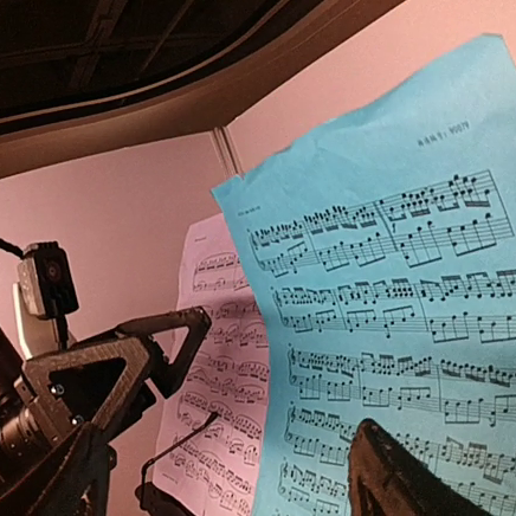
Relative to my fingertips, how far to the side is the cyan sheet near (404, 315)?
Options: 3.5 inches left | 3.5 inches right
3.5 inches right
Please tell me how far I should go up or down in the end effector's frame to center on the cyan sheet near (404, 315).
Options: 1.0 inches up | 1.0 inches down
1.0 inches down
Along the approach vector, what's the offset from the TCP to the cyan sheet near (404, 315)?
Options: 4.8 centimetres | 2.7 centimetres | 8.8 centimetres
8.8 centimetres
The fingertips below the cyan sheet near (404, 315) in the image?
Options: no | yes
yes
